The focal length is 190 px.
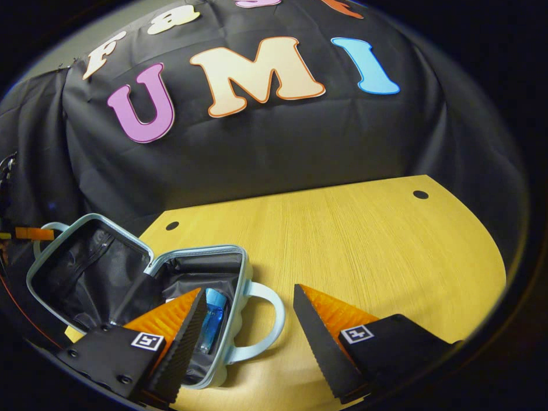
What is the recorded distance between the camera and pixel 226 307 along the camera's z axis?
0.901 feet

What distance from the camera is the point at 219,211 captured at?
65.3 centimetres

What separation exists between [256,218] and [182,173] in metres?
0.33

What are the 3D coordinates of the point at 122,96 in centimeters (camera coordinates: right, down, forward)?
(-53.2, -47.9, 39.5)

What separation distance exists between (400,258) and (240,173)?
553 millimetres

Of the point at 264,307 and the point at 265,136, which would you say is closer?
the point at 264,307

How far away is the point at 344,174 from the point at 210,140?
0.47 m

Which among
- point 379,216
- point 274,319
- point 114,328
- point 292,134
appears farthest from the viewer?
point 292,134

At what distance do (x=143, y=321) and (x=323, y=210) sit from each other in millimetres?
528

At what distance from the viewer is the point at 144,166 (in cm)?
57.9

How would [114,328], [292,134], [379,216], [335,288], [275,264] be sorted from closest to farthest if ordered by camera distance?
[114,328], [335,288], [275,264], [379,216], [292,134]

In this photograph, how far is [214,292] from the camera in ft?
0.92

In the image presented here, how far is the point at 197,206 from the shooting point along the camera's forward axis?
2.326 feet

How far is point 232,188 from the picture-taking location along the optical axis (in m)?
0.66

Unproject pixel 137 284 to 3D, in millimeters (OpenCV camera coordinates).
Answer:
(-278, 188, 278)

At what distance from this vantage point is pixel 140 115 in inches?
18.11

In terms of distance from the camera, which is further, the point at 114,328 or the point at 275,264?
the point at 275,264

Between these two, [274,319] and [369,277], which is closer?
[274,319]

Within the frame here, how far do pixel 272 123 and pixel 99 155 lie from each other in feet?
2.45

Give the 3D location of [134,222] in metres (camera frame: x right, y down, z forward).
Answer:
(-0.661, 0.089, 0.707)

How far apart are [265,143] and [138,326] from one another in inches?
23.20

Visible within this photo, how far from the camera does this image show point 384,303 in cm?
24.4

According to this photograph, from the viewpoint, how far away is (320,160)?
0.60m
